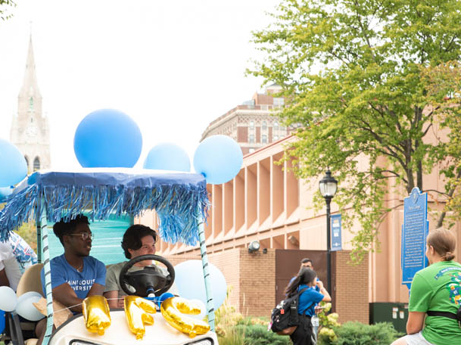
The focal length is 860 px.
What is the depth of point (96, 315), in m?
6.258
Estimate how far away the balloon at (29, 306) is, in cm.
722.3
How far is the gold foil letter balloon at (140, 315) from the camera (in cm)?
636.3
